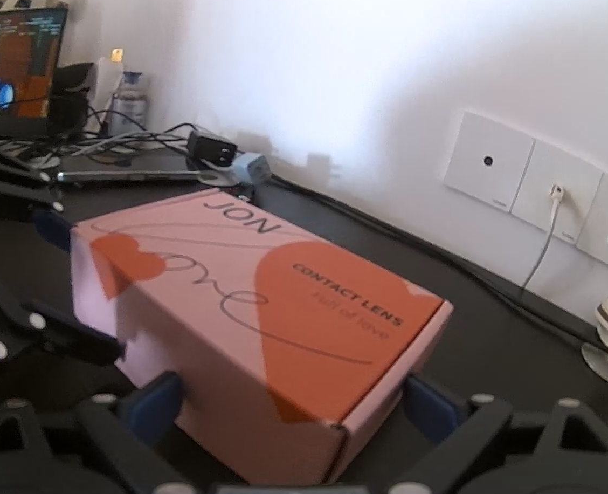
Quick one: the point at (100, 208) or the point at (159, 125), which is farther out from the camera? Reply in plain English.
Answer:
When the point at (159, 125) and the point at (100, 208) are compared by camera distance, the farther is the point at (159, 125).
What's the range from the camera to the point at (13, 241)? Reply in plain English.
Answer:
The estimated depth of the point at (13, 241) from the camera is 262 millimeters.
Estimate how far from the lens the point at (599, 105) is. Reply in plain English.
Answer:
The distance from the camera to the point at (599, 105) is 318 millimeters.
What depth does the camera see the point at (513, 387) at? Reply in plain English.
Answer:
The point at (513, 387) lies at roughly 236 millimeters from the camera.
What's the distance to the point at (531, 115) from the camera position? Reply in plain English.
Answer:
From the lens, the point at (531, 115) is about 365 millimeters away.
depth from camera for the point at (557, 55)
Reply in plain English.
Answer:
The distance from the camera to the point at (557, 55) is 331 millimeters.
